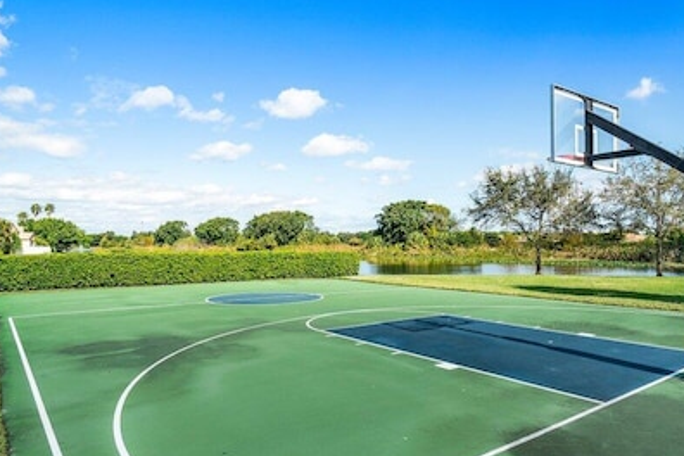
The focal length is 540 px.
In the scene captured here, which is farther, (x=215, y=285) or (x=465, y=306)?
(x=215, y=285)

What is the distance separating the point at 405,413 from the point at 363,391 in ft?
3.76

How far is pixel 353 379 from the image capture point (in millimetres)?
8308

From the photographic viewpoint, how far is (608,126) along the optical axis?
984 cm

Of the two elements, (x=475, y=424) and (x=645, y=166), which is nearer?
(x=475, y=424)

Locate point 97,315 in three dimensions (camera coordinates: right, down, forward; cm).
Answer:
(-694, 252, 1606)

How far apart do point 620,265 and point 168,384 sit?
4174cm

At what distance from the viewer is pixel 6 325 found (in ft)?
47.9

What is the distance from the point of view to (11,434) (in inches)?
253

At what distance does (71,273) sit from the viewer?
24.9 m

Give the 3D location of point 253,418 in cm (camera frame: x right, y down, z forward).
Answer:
(-106, 233, 662)

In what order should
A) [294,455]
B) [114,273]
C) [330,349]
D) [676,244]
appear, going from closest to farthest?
[294,455]
[330,349]
[114,273]
[676,244]

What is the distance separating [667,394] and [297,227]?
243ft

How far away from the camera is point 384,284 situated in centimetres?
2672

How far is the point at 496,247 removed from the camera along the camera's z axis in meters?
56.7

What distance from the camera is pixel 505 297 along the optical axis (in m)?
19.4

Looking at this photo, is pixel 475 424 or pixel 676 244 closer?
pixel 475 424

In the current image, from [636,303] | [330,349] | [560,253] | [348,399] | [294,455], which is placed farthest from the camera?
[560,253]

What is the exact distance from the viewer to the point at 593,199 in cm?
3195

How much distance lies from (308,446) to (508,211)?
30.5 metres

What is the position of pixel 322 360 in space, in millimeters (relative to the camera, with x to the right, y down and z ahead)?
(-324, 2367, 9625)

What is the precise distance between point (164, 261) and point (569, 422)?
23.8m

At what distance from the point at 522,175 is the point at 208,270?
1984cm
